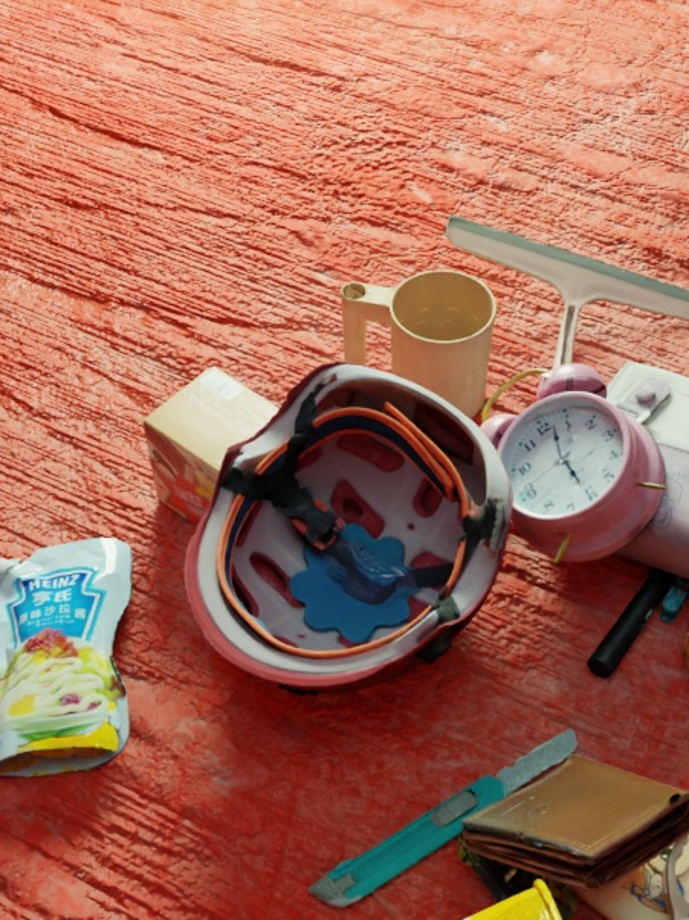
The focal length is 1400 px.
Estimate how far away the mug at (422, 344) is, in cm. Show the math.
Opposite edges: (343, 343), (491, 343)
True size ≈ 12.0 cm
Apparent size = 491 - 343 = 148 px
Depth = focal length · true size / apparent size = 1400 · 12.0 / 148 = 113.5 cm
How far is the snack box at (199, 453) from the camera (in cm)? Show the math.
Opposite edges: (238, 381), (157, 497)
True size ≈ 10.8 cm
Apparent size = √((238 - 157)² + (497 - 381)²) = 141 px
Depth = focal length · true size / apparent size = 1400 · 10.8 / 141 = 107.2 cm
